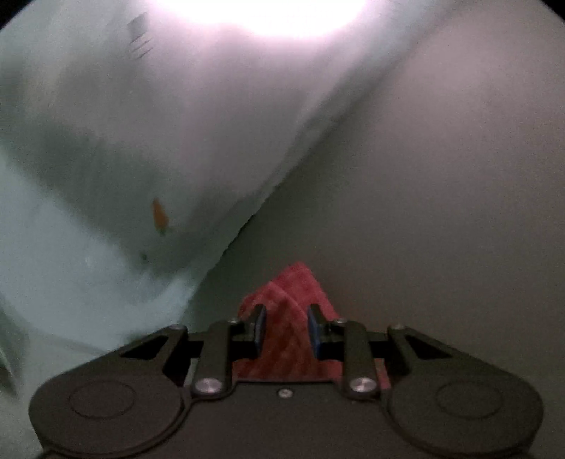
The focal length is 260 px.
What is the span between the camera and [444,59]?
0.171 m

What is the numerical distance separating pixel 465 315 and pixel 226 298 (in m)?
0.365

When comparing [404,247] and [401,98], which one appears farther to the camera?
[401,98]

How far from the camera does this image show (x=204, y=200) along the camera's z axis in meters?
0.374

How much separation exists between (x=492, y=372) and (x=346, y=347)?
0.153 feet

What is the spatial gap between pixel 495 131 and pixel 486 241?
0.080 meters

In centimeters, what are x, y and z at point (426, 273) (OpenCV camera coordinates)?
(9.0, 1.8, 15.2)

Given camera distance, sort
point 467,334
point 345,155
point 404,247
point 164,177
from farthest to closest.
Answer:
1. point 164,177
2. point 345,155
3. point 404,247
4. point 467,334

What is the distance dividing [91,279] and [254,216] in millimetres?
472

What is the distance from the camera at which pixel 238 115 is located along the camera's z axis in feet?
0.927

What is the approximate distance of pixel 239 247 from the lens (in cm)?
43.9

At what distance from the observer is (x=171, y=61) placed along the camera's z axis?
0.217 meters

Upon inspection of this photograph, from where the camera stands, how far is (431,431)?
0.036 m

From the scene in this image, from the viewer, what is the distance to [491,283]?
113 millimetres

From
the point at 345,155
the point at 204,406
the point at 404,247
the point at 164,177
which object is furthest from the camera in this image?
the point at 164,177

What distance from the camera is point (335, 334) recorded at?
0.097 metres

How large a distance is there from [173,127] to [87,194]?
0.685 feet

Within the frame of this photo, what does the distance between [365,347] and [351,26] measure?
12.18 inches

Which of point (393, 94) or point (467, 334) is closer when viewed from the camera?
point (467, 334)

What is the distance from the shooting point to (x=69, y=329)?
0.696m

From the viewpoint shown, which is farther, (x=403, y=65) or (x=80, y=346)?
(x=80, y=346)

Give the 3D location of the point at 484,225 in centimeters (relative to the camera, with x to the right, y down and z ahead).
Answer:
(11.8, -1.2, 12.5)

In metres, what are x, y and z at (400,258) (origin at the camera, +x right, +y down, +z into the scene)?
(0.080, 0.009, 0.174)
